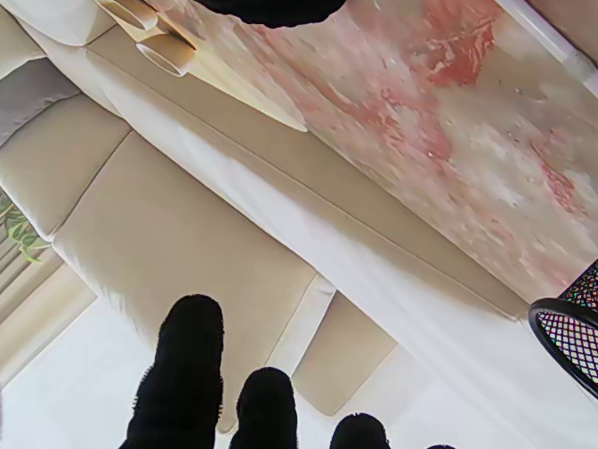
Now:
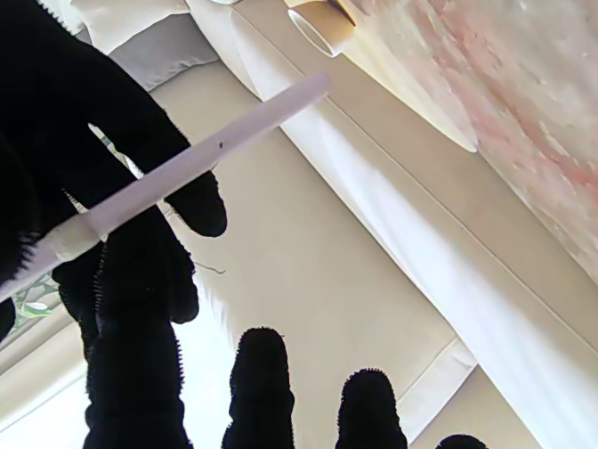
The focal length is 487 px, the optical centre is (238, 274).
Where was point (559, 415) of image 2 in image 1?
[402, 311]
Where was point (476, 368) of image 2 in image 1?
[336, 293]
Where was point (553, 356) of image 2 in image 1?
[389, 268]
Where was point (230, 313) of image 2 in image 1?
[128, 302]
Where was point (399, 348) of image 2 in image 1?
[274, 291]
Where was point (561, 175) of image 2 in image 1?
[354, 122]
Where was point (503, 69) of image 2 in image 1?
[292, 49]
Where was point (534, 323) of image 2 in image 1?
[371, 247]
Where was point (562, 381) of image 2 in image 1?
[399, 285]
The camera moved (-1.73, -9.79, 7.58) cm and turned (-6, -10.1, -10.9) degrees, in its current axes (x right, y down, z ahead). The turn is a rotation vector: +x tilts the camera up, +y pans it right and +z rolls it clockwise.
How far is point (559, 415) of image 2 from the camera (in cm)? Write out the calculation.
Same point in image 1: (402, 311)
Lens distortion: small
With the camera's turn undone = (402, 311) rotated by (6, 10.1, 10.9) degrees = (497, 302)
Disparity in y = 302 - 415 = -113 px
Pixels from centre = 302 - 274 = 28 px
Depth = (focal length · move down - pixels from centre · move ahead) / disparity = (487 · (-9.79) - 28 · 7.58) / (-113) = (-4767.73 - 212.24) / (-113) = -4979.97 / (-113) = 44.1 cm
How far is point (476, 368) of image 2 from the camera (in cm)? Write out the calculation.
Same point in image 1: (336, 293)
Lens distortion: small
With the camera's turn undone = (336, 293) rotated by (6, 10.1, 10.9) degrees = (428, 269)
Disparity in y = 269 - 368 = -99 px
Pixels from centre = 269 - 274 = -5 px
Depth = (focal length · move down - pixels from centre · move ahead) / disparity = (487 · (-9.79) - (-5) · 7.58) / (-99) = (-4767.73 - (-37.9)) / (-99) = -4729.83 / (-99) = 47.8 cm
